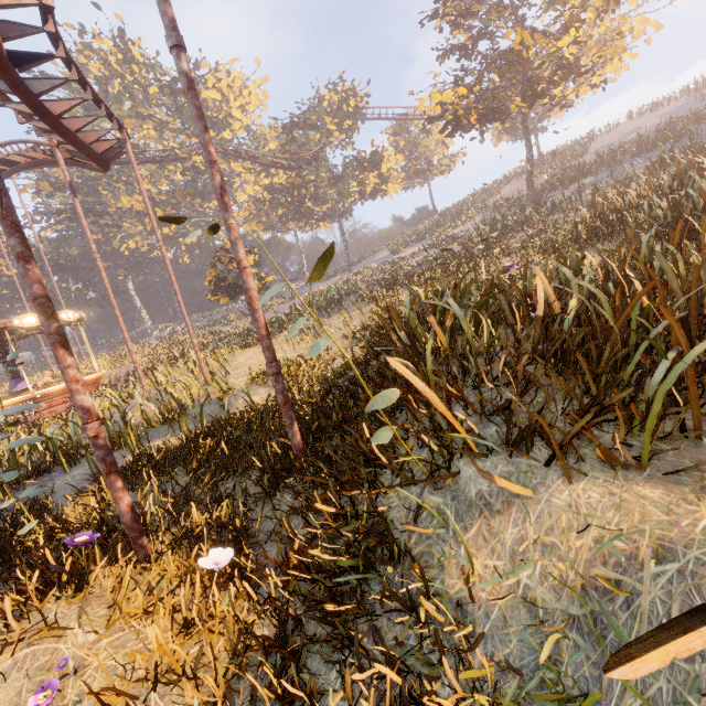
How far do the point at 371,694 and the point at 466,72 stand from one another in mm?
23354

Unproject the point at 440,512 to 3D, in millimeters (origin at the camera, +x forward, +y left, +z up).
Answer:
(2557, -635, -1154)

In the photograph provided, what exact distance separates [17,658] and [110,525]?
6.17 ft

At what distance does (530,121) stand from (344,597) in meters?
47.6

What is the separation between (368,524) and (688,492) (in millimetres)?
2089

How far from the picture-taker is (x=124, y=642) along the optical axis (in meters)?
2.96

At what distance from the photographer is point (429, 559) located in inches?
96.6

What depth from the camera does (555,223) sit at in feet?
57.4

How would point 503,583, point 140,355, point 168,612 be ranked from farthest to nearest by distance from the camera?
1. point 140,355
2. point 168,612
3. point 503,583

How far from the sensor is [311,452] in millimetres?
4895

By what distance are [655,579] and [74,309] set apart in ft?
215

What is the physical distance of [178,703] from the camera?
7.81 ft

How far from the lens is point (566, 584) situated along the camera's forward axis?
6.43 ft

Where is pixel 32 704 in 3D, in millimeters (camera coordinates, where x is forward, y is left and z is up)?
(2363, 2145, -2352)

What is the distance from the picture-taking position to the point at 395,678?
190cm

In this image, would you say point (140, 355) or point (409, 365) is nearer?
point (409, 365)

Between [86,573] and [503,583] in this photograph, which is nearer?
[503,583]

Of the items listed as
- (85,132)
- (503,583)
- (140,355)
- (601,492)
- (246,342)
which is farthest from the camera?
(140,355)

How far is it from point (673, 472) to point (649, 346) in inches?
99.7

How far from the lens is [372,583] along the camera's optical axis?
2631mm

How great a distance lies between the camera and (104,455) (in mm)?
3857

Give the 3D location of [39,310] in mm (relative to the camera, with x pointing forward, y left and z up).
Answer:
(3568, 3172, 429)

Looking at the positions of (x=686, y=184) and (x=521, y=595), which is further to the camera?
(x=686, y=184)
